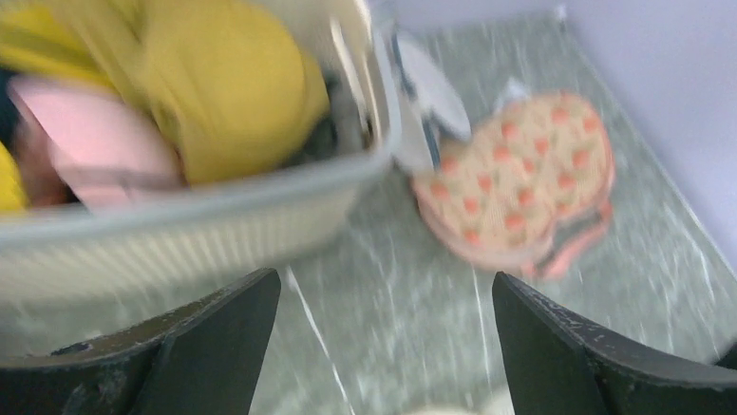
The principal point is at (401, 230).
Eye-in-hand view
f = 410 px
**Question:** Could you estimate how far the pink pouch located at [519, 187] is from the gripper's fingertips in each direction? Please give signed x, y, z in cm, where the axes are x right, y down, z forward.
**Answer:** (16.1, -7.4, 39.0)

